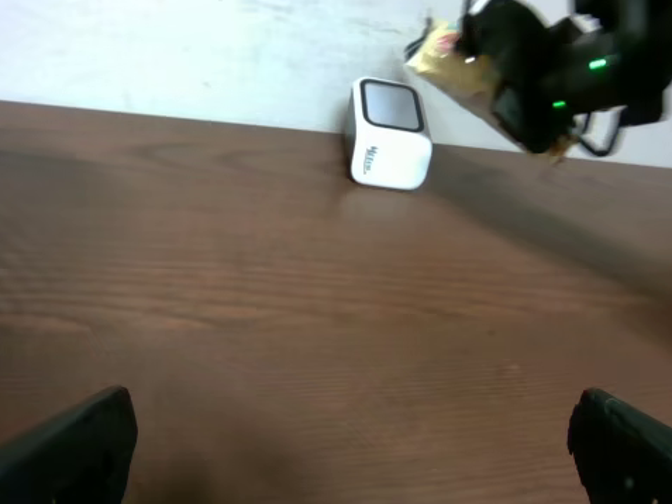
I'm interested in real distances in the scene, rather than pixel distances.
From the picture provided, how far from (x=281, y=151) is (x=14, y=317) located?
13.05 inches

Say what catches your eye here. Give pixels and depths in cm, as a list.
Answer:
- scanner [388, 135]: 48.8 cm
- packet [450, 76]: 40.4 cm

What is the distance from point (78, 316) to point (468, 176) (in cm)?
47.2

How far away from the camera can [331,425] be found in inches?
10.56

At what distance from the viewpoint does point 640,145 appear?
0.757 metres

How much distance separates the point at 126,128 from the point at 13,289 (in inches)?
10.44

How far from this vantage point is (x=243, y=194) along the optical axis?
45.1 centimetres

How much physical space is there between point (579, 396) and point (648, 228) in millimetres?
368

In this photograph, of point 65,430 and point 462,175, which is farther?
point 462,175

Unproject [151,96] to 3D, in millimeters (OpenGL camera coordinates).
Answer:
(-216, 183, -542)

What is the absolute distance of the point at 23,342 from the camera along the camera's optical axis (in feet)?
0.895

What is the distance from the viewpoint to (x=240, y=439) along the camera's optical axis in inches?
9.87

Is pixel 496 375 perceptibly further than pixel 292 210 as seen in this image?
No

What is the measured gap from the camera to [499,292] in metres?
0.406

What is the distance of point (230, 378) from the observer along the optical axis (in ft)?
0.925

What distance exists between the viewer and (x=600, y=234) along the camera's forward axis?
54.0cm

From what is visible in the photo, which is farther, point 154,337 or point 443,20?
point 443,20

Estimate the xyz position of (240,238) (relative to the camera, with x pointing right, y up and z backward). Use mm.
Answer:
(-82, 11, -394)
